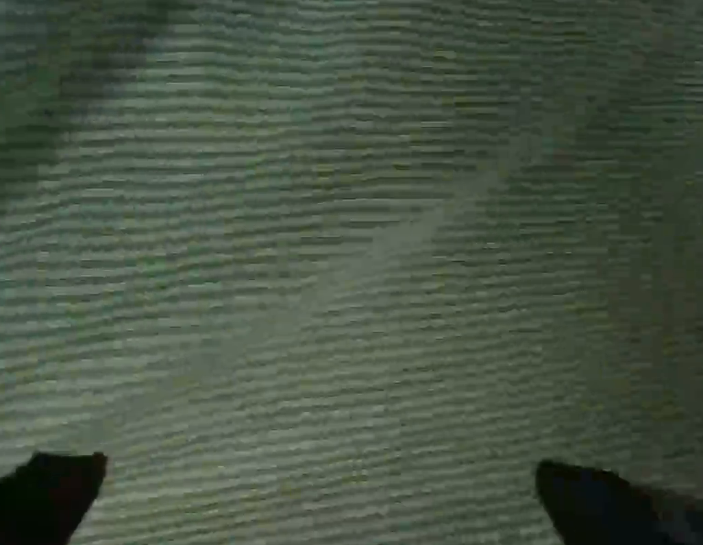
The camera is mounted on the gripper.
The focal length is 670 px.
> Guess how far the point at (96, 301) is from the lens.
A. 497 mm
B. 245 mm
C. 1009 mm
B. 245 mm
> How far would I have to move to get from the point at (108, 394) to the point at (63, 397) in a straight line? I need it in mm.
17 mm
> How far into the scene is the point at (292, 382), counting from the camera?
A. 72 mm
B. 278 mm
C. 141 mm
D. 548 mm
B. 278 mm
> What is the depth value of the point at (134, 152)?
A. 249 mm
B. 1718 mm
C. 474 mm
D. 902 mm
A. 249 mm
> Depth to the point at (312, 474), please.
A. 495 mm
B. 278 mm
B. 278 mm
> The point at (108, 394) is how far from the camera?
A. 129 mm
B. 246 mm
B. 246 mm
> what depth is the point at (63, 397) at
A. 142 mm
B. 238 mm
B. 238 mm
